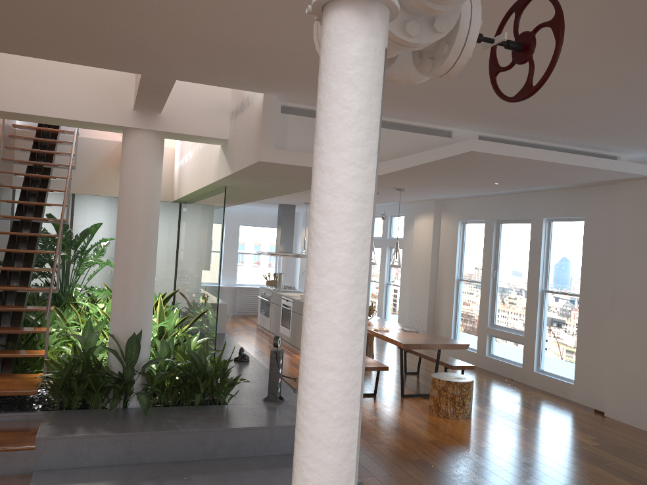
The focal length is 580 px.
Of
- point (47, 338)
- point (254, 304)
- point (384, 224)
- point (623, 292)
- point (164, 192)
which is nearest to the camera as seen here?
point (47, 338)

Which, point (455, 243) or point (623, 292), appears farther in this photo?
point (455, 243)

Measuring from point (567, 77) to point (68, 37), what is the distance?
2.56 m

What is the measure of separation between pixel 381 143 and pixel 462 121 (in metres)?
0.61

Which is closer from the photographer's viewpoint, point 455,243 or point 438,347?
point 438,347

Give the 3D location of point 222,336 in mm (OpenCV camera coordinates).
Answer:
(-1432, 1338, 8263)

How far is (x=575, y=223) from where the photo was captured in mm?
7670

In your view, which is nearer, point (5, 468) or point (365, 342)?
point (365, 342)

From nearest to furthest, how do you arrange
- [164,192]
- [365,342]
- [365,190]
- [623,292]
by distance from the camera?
1. [365,190]
2. [365,342]
3. [623,292]
4. [164,192]

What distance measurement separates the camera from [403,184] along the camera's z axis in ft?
22.3

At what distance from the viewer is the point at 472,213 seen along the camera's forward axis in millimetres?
9648

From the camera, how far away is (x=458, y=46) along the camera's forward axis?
1.27 m

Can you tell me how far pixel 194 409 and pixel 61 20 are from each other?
309 cm

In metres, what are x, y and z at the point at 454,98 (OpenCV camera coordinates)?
(0.81, -0.89, 3.60)

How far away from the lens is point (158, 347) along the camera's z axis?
4.99 meters

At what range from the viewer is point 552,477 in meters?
4.71

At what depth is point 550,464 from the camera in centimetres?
501

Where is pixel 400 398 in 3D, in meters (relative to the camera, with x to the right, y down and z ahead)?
(0.92, 1.85, 6.92)

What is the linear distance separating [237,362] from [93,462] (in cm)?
272

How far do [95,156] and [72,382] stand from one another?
492 centimetres

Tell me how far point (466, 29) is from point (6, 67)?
4069 mm

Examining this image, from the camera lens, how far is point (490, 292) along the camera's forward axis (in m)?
9.09

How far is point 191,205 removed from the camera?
25.6 feet
